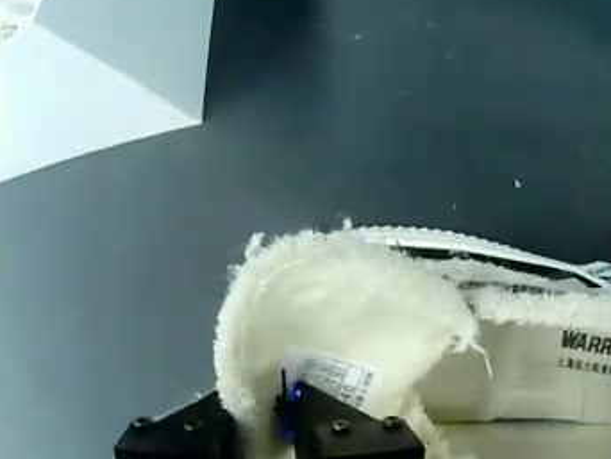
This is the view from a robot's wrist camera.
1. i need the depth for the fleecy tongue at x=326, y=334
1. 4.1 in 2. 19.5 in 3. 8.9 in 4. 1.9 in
1.
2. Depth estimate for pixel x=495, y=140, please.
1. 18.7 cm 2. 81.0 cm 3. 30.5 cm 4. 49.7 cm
1.
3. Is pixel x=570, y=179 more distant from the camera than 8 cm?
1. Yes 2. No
1.
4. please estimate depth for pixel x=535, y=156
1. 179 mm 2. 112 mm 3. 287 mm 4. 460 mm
1.
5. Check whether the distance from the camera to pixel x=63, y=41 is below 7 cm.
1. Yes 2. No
2.
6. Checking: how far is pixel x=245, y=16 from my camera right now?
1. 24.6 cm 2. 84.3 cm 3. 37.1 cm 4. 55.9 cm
1.
